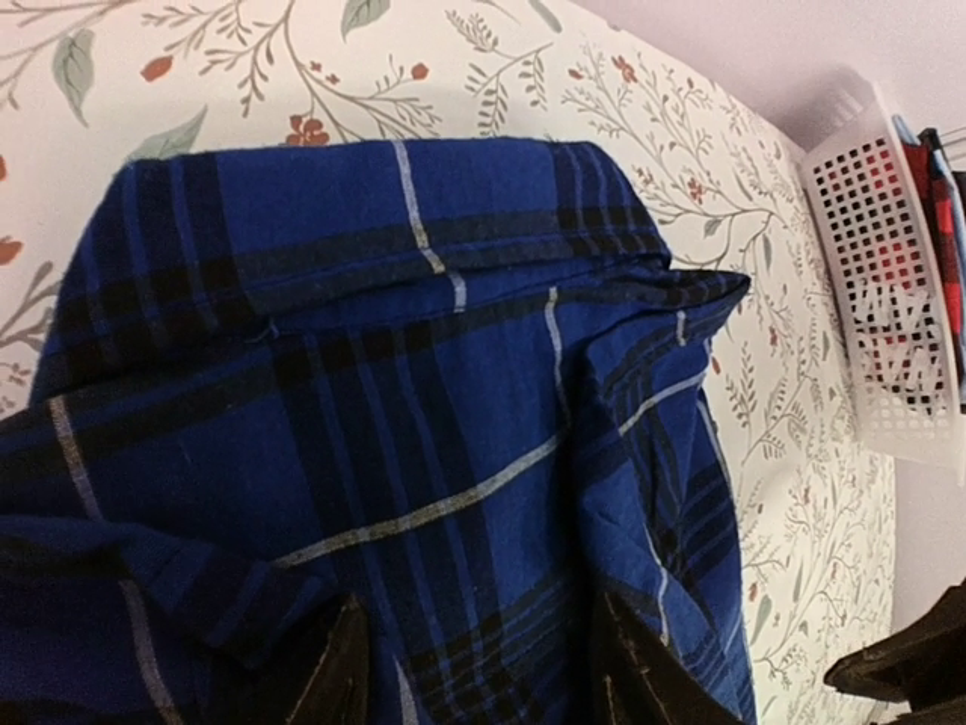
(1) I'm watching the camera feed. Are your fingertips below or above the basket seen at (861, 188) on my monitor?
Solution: below
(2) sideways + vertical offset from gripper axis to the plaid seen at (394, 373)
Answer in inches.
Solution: left by 0.7 in; up by 1.4 in
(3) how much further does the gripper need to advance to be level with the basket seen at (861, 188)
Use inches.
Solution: 11.5 in
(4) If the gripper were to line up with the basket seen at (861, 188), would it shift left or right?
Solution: right
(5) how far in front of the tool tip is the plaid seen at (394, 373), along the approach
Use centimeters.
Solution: 3.7 cm
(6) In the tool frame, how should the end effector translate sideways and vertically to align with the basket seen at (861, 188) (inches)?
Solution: right by 12.3 in; up by 2.8 in
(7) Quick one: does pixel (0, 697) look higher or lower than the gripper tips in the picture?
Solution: lower
